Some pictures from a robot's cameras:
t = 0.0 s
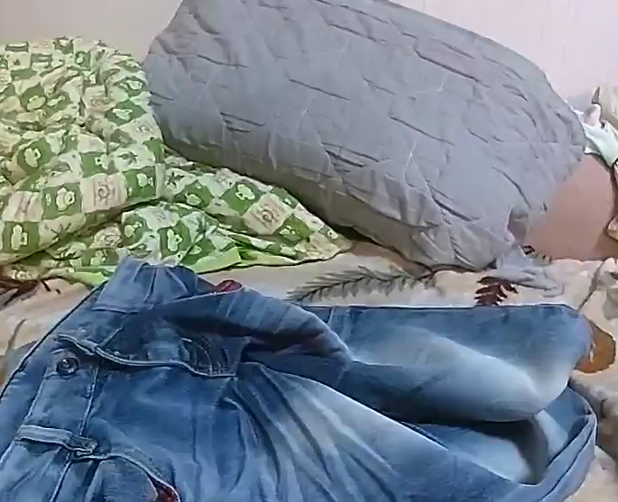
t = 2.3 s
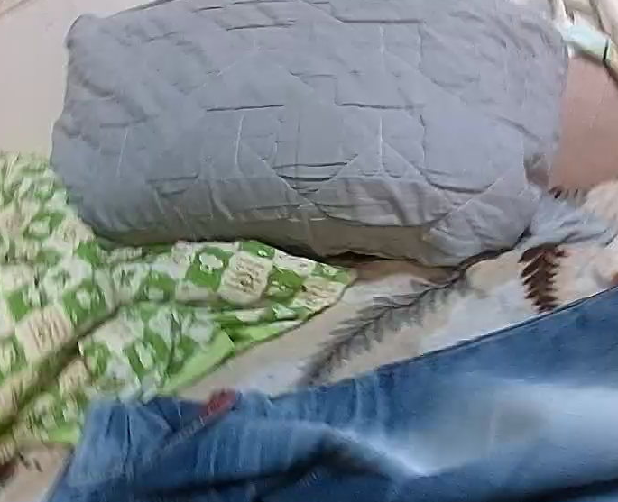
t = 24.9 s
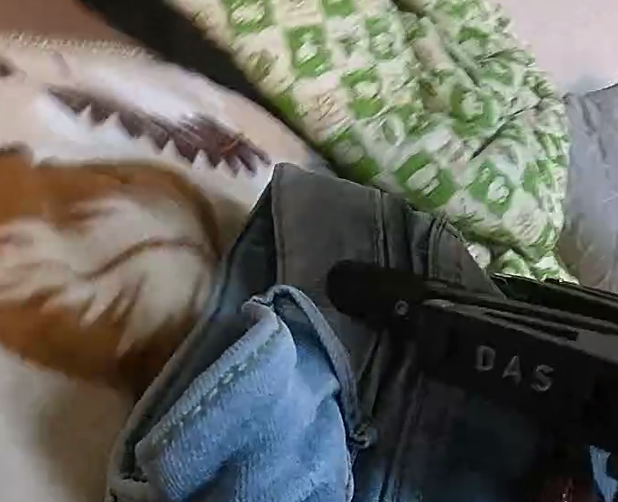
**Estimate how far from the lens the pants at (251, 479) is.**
From the viewpoint of this photo, the pants at (251, 479) are 9 cm away.

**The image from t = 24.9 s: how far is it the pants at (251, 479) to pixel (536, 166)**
The pants at (251, 479) and pixel (536, 166) sit about 45 cm from each other.

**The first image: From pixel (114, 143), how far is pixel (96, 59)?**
As the crow flies, pixel (114, 143) to pixel (96, 59) is 21 cm.

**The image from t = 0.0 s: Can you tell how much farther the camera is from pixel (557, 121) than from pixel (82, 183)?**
Compared with pixel (82, 183), pixel (557, 121) is farther from the lens by 17 cm.

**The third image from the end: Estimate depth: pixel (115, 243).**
The distance from the camera to pixel (115, 243) is 59 cm.

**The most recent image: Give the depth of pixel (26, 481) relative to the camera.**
The image puts pixel (26, 481) at a depth of 10 cm.

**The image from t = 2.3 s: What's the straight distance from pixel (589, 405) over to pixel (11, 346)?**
The distance from pixel (589, 405) to pixel (11, 346) is 44 cm.

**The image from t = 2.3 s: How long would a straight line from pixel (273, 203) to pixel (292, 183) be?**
The distance from pixel (273, 203) to pixel (292, 183) is 3 cm.

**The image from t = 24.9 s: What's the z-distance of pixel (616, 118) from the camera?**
The image puts pixel (616, 118) at a depth of 71 cm.

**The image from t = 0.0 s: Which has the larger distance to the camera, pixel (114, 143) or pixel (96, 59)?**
Of pixel (114, 143) and pixel (96, 59), the one with the larger depth is pixel (96, 59).

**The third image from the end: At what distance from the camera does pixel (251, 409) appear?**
The distance between the lens and pixel (251, 409) is 37 cm.

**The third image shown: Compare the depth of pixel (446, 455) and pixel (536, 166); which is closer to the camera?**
Of the two, pixel (446, 455) and pixel (536, 166), the one nearest the camera is pixel (446, 455).

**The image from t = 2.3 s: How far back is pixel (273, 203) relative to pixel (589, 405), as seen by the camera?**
The depth offset of pixel (273, 203) relative to pixel (589, 405) is 28 cm.

